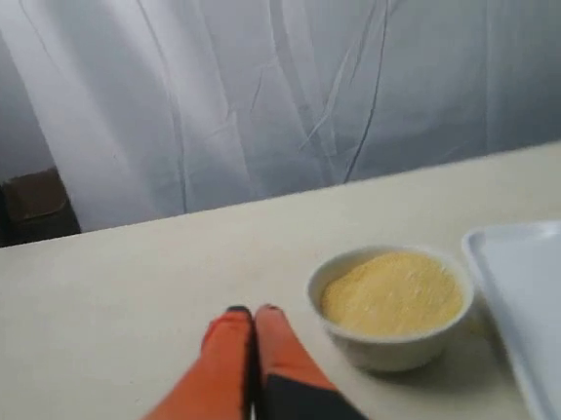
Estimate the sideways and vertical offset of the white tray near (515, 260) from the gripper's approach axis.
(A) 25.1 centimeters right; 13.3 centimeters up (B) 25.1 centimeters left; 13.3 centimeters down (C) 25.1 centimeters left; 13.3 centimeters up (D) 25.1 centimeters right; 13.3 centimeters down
(D)
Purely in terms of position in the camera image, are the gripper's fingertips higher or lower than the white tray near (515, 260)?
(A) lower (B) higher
(A)
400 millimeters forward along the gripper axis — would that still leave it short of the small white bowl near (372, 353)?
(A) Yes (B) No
(B)
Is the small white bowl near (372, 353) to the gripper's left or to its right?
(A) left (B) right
(B)
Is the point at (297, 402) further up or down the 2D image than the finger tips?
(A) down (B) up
(A)
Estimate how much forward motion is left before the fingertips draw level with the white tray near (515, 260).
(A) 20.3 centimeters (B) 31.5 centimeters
(B)
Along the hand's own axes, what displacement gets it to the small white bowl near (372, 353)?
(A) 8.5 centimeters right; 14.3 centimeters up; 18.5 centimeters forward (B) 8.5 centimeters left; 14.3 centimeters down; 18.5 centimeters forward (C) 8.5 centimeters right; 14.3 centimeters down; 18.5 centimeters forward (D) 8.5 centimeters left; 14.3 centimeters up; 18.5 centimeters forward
(C)
